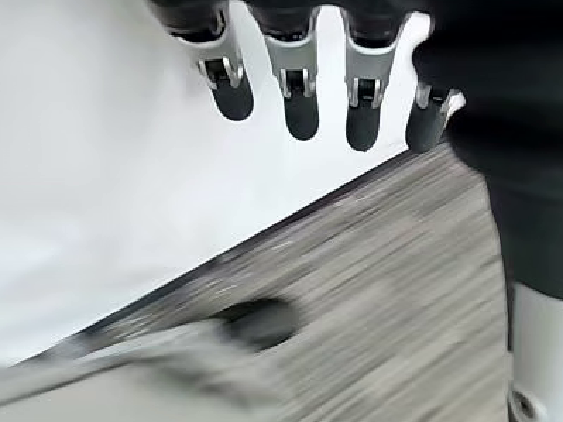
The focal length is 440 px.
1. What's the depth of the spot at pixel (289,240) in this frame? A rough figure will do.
Around 23 inches.
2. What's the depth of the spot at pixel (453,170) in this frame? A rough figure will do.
Around 24 inches.
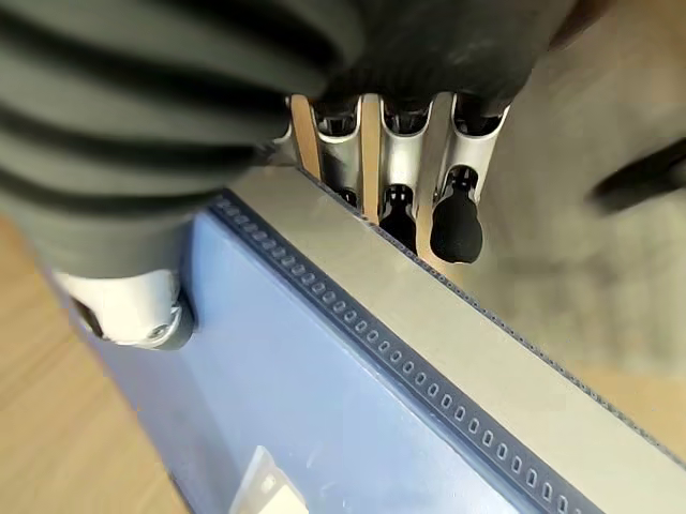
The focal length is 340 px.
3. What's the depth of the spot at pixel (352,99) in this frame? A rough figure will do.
Around 4 inches.
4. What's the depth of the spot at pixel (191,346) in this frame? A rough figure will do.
Around 5 inches.
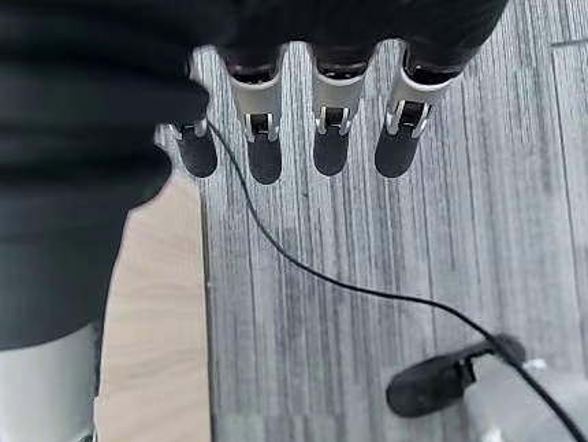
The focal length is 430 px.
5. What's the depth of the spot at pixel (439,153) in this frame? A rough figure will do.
Around 25 inches.
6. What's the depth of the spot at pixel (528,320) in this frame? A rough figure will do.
Around 23 inches.
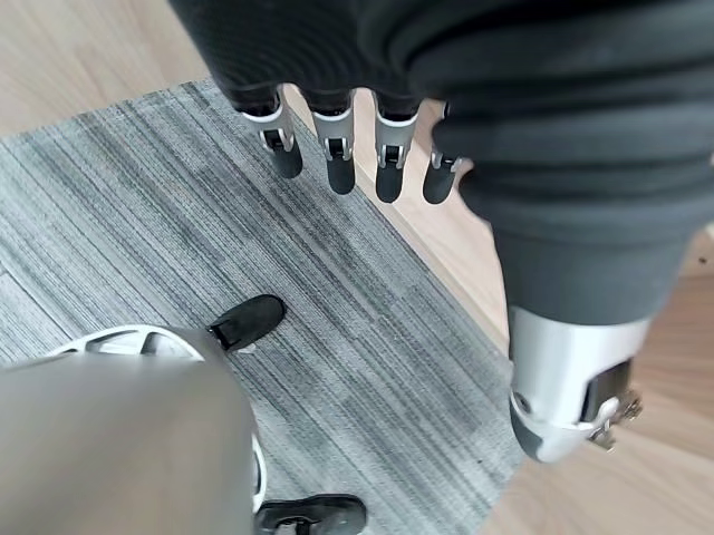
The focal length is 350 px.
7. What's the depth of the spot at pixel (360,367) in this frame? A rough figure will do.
Around 24 inches.
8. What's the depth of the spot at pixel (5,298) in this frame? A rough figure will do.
Around 20 inches.
